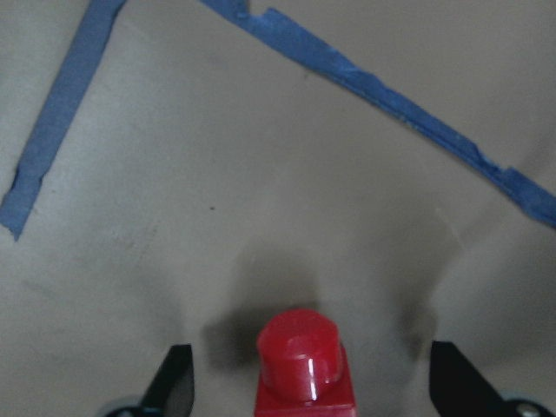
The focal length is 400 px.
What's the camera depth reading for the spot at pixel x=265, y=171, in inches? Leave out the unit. 5.3
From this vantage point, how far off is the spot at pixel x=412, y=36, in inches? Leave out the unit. 4.8
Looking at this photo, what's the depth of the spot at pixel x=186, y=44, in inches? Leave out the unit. 4.9
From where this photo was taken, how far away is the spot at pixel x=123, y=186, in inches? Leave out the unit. 5.4
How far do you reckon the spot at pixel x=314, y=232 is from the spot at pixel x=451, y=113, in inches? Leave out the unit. 2.3
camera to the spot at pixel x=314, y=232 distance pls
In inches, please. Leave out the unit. 5.4
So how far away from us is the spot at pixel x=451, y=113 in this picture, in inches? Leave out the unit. 5.0
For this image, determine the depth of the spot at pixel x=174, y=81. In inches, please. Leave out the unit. 5.0
